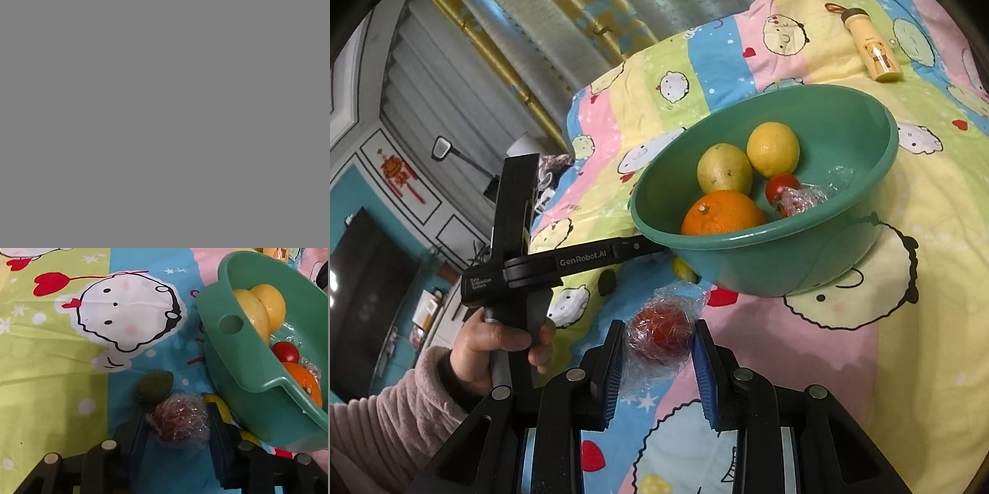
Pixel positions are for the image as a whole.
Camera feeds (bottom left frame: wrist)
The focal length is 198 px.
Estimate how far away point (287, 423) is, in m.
0.095
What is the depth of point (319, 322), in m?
0.209
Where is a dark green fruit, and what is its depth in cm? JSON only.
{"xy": [155, 388], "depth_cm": 12.6}
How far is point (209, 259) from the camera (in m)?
0.272
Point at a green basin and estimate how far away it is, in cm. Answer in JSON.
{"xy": [243, 386], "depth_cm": 8.3}
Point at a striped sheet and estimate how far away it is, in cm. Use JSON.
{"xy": [49, 341], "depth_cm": 12.6}
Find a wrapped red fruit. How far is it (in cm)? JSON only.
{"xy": [177, 427], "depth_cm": 10.1}
